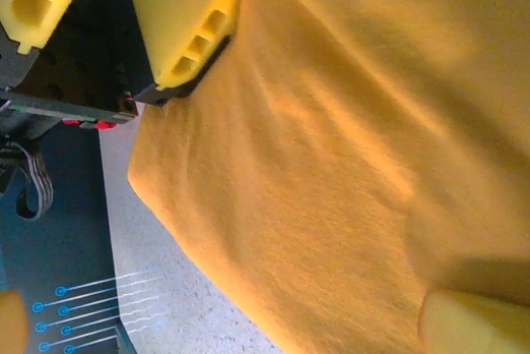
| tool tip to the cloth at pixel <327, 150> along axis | 0.046 m. |
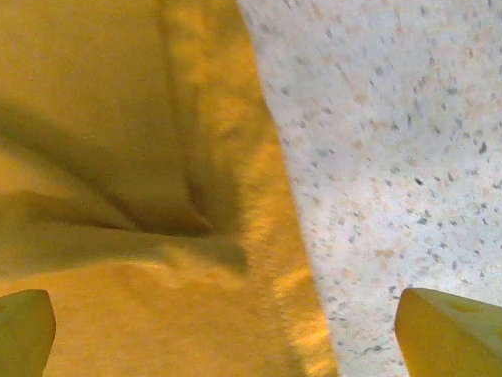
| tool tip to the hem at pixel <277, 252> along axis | 0.050 m. |
